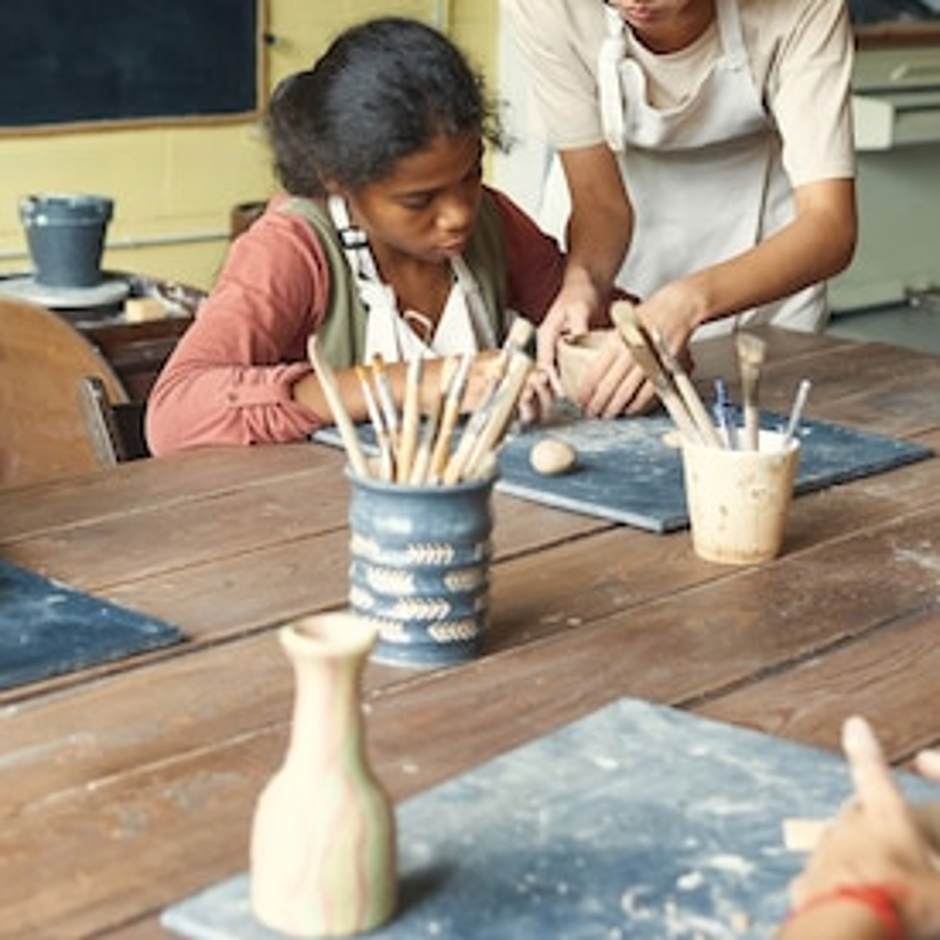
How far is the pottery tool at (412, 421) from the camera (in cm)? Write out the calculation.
Edges: (417, 360), (415, 484)
Real size parallel to the image plane ≈ 9.5 cm
Apparent size = √((417 − 415)² + (484 − 360)²) = 124 px
Focal length ≈ 2120 px
Distance = focal length × real size / apparent size = 2120 × 9.5 / 124 = 162.4 cm
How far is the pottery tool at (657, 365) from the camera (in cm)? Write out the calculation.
Edges: (616, 302), (711, 444)
Real size parallel to the image plane ≈ 16.3 cm
Apparent size = √((711 − 616)² + (444 − 302)²) = 171 px
Distance = focal length × real size / apparent size = 2120 × 16.3 / 171 = 202.1 cm
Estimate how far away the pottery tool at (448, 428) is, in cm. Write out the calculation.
Edges: (463, 356), (432, 482)
Real size parallel to the image plane ≈ 10.1 cm
Apparent size = √((463 − 432)² + (482 − 356)²) = 130 px
Distance = focal length × real size / apparent size = 2120 × 10.1 / 130 = 164.7 cm
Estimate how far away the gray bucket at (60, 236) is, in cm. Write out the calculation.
Edges: (19, 214), (114, 214)
Real size parallel to the image plane ≈ 18.1 cm
Apparent size = 114 − 19 = 95 px
Distance = focal length × real size / apparent size = 2120 × 18.1 / 95 = 403.9 cm
